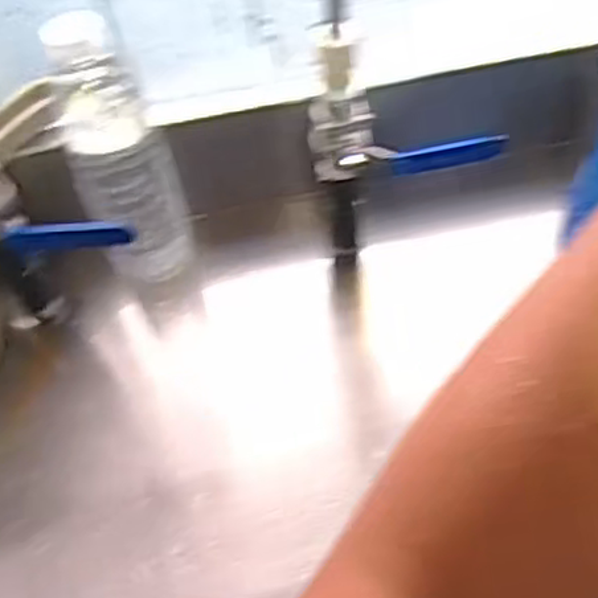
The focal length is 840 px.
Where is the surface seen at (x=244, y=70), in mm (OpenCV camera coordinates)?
(-44, -186, 751)

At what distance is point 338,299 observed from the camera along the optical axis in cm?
76.3

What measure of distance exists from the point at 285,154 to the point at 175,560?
381 mm

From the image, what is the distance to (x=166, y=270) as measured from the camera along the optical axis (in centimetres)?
72.5

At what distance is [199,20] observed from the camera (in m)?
0.716

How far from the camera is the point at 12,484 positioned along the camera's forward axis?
616 mm

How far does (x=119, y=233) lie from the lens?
561 mm

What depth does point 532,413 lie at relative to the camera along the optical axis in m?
0.193

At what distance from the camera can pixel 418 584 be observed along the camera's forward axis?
0.193 meters

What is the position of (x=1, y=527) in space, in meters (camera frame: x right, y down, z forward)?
(-0.212, 0.166, 0.600)

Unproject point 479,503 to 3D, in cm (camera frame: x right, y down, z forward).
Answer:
(4.3, 4.9, 19.4)

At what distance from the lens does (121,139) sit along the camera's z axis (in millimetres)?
612

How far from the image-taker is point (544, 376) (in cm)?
19.4
